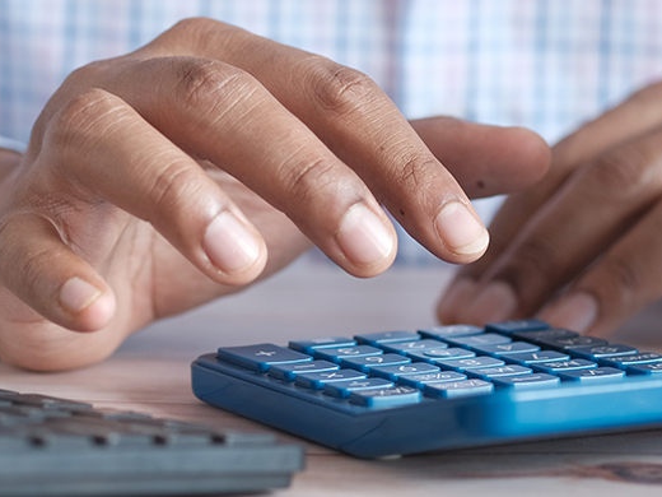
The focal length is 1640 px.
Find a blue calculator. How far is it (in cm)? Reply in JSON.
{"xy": [492, 386], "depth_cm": 34.3}
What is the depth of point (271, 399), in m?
0.359
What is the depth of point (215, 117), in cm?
38.3
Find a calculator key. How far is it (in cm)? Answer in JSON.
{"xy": [261, 356], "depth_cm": 38.3}
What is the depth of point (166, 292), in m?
0.485
